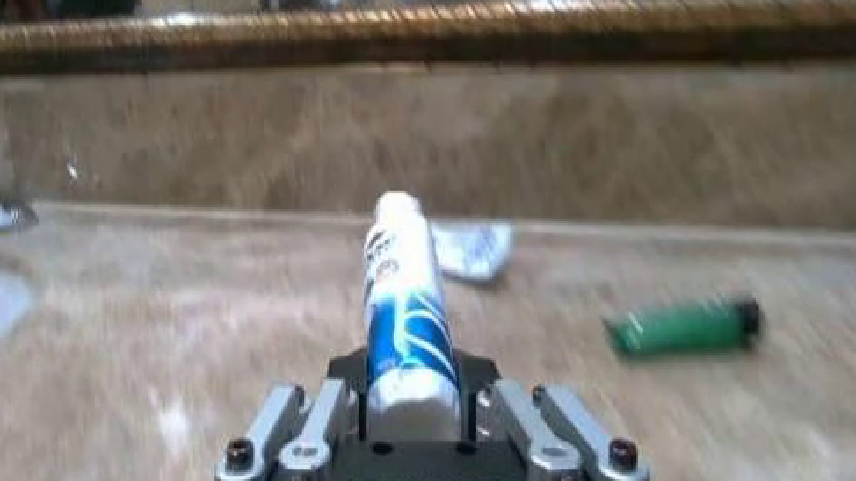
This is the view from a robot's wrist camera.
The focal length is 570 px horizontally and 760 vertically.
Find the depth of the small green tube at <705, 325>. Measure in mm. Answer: around 394 mm
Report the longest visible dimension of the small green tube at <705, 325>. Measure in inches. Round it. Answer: around 4 in
